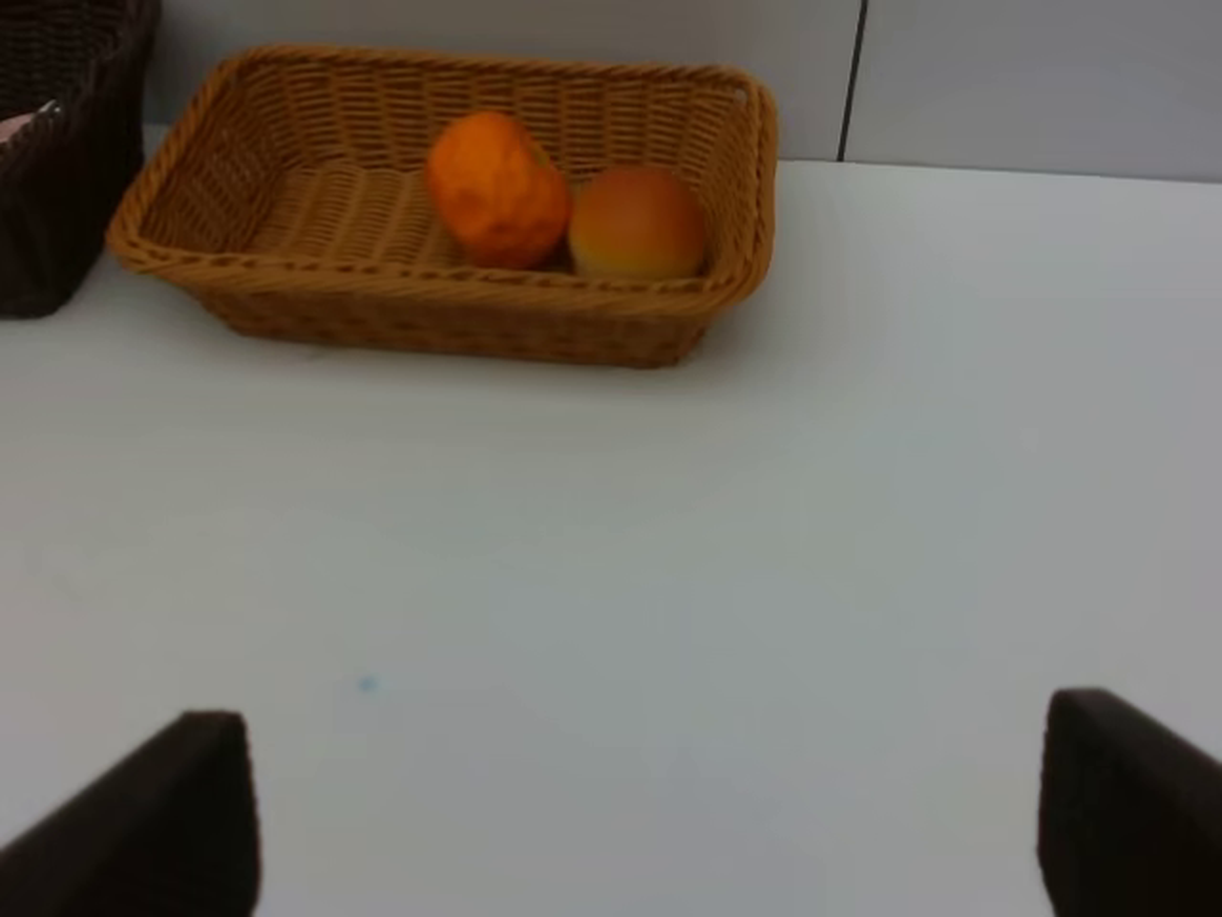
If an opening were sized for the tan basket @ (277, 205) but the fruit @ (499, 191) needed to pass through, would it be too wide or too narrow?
too wide
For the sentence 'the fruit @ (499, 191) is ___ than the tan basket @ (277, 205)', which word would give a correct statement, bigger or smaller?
smaller
